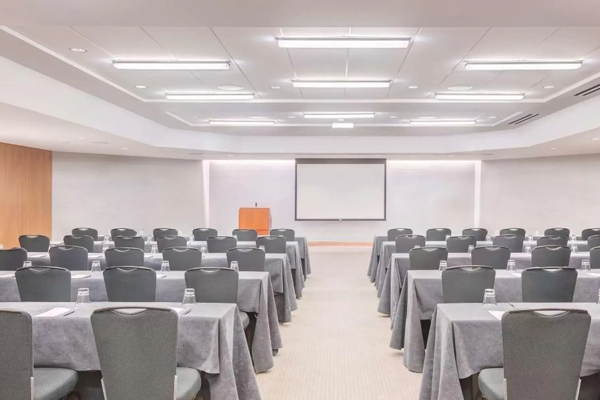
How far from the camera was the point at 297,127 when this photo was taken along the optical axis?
13.3 metres

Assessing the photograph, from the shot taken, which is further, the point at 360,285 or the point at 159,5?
the point at 360,285

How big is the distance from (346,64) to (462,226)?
10.9m

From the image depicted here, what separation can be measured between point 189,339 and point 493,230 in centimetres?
1411

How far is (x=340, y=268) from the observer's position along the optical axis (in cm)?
1198

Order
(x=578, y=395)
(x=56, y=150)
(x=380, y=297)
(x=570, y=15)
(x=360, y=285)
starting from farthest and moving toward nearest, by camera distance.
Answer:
(x=56, y=150) > (x=360, y=285) > (x=380, y=297) > (x=570, y=15) > (x=578, y=395)

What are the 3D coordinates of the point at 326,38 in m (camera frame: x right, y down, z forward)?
(0.31, -1.87, 6.09)

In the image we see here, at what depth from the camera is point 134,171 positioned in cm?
1617

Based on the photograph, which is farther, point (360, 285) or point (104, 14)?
point (360, 285)

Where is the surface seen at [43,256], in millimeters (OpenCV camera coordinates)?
(-3814, 848, 8188)

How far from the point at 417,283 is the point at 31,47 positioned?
532 centimetres

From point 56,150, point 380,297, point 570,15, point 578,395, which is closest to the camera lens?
point 578,395

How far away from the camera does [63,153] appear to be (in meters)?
15.8

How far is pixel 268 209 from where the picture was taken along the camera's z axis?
15852 mm

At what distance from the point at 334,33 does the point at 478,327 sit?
3.92 metres

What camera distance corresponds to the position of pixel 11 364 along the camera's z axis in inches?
111

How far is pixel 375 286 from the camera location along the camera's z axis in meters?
9.24

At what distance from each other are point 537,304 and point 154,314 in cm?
283

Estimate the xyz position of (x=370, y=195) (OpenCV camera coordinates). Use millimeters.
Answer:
(2284, -135, 16620)

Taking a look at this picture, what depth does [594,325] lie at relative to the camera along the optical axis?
3.10 m

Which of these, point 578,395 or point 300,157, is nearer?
point 578,395

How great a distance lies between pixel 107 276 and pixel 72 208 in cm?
1195

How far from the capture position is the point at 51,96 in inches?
331
